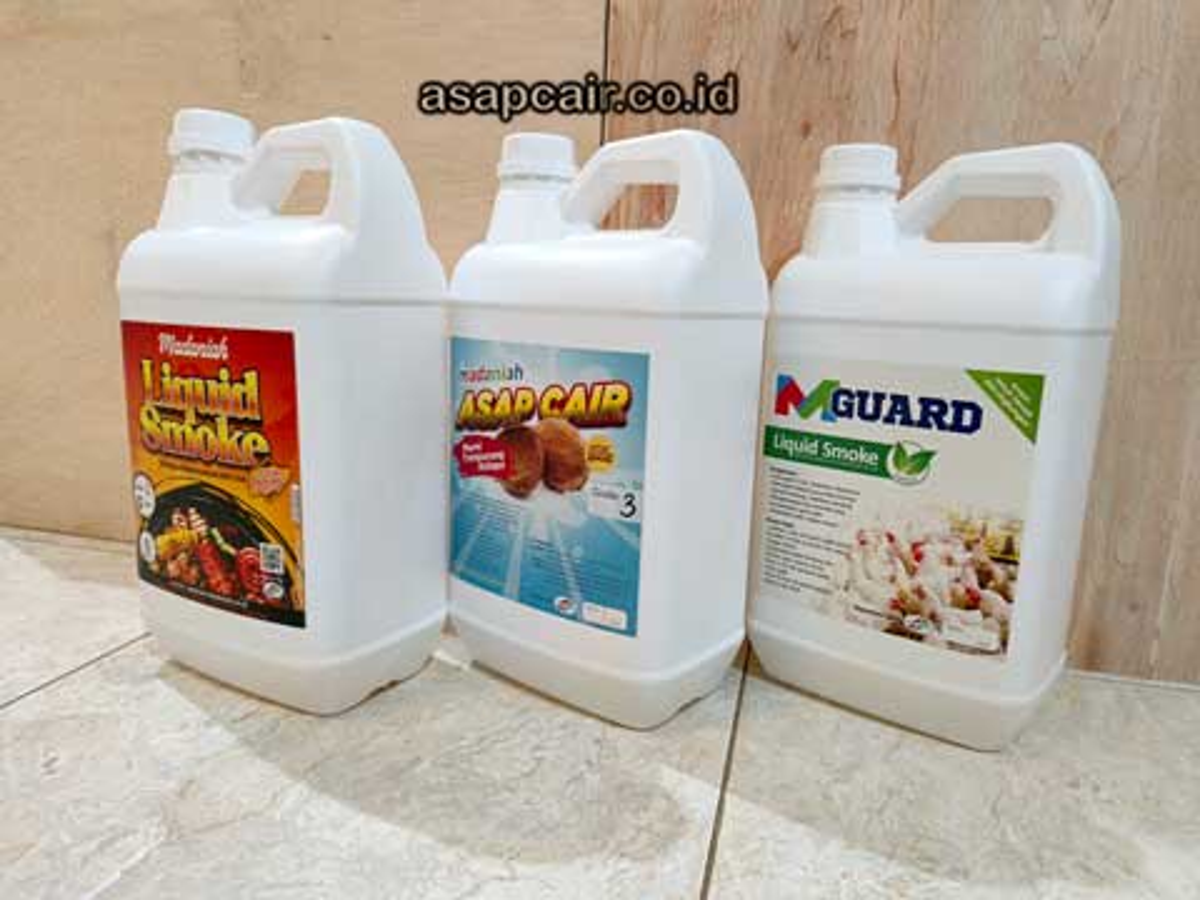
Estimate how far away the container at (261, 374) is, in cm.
49.8
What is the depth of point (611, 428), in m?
0.440
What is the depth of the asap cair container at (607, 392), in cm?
50.1
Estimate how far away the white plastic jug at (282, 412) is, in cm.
49.8
